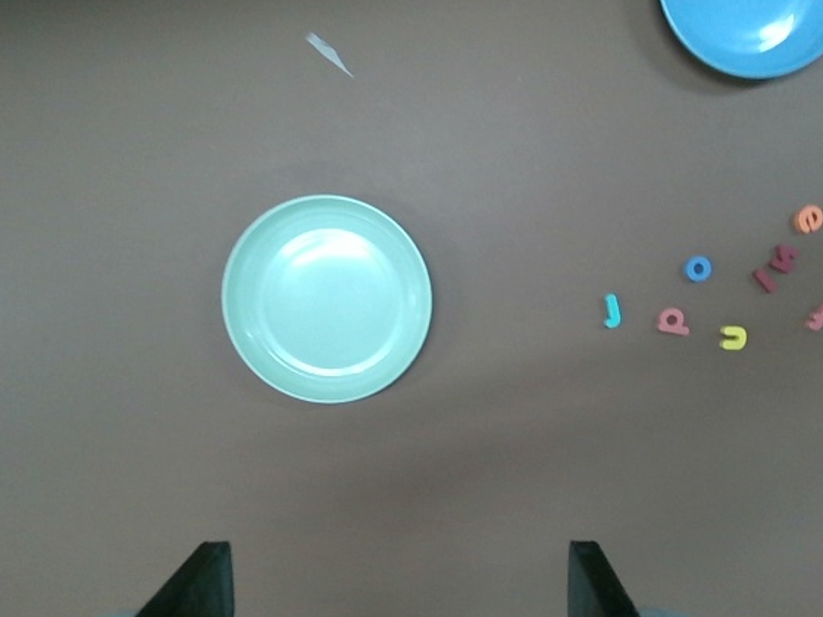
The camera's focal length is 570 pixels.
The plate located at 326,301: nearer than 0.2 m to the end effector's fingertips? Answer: no
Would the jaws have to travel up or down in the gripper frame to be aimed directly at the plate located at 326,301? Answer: up
